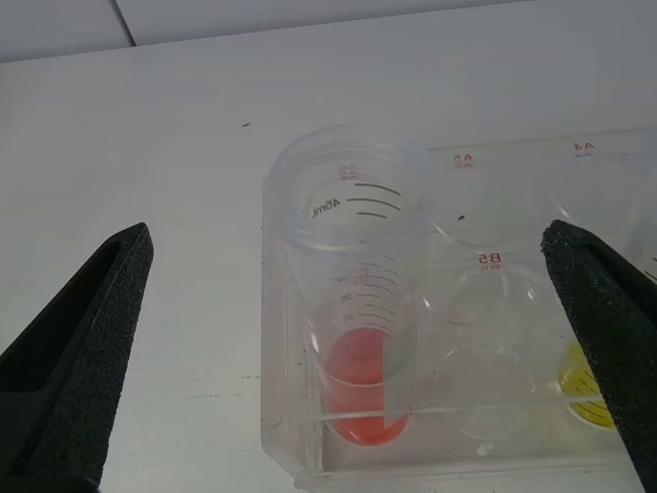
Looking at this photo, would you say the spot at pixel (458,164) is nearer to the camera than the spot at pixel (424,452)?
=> No
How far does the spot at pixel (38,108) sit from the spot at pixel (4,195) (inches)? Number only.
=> 2.6
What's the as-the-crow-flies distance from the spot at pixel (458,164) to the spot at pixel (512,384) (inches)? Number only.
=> 4.3
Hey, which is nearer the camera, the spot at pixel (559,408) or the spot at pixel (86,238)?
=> spot at pixel (559,408)
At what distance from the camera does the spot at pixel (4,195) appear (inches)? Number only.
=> 10.2
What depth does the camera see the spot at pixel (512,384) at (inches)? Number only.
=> 7.5
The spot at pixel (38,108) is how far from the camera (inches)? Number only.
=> 11.5
